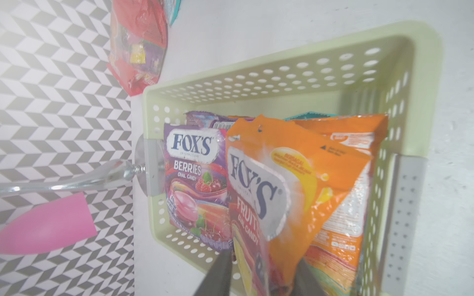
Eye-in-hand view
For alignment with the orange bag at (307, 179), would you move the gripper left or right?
Right

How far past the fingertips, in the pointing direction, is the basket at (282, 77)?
0.105m

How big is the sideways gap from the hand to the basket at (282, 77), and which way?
Right by 0.029m

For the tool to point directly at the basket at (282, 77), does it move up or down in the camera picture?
Up

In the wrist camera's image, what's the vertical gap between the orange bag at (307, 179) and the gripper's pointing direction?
Up by 0.044m

